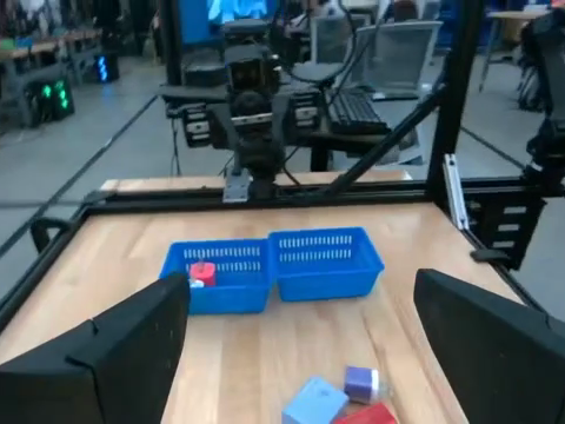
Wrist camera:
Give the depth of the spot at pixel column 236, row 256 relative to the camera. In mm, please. Looks like 583 mm.
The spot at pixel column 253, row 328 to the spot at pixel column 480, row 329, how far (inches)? My estimate is 17.5 in.
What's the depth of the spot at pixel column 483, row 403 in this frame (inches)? Roughly 3.2 in from the viewpoint.
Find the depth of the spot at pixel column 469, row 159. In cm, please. About 306.8 cm from the camera.
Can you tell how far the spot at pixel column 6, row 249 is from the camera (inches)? 79.1 in, roughly.
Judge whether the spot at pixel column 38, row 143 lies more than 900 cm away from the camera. no
